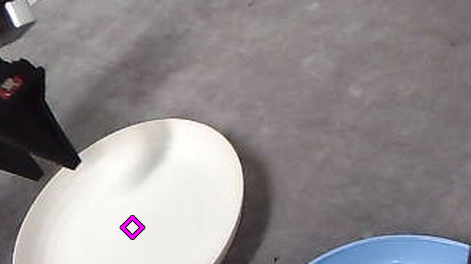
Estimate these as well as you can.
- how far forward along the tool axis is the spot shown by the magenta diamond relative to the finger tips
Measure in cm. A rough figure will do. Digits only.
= 35
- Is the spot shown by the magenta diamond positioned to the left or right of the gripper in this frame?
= left
